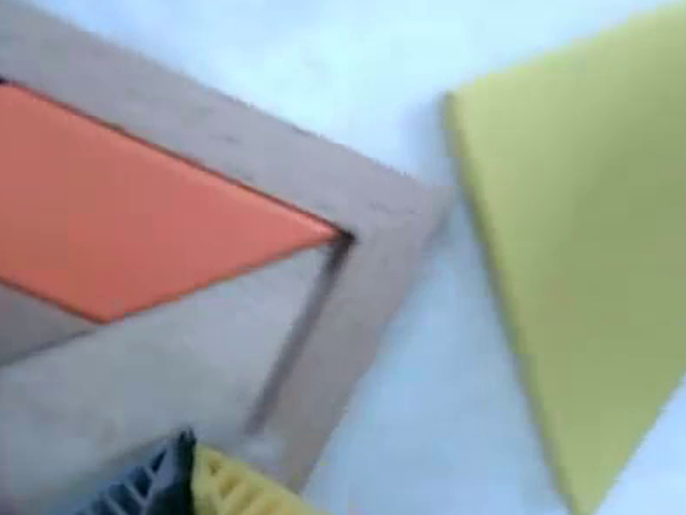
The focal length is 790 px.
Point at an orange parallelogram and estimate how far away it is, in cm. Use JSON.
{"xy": [53, 204], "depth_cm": 11.5}
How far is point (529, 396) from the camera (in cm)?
13.0
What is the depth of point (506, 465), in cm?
13.3
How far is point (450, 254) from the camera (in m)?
0.123
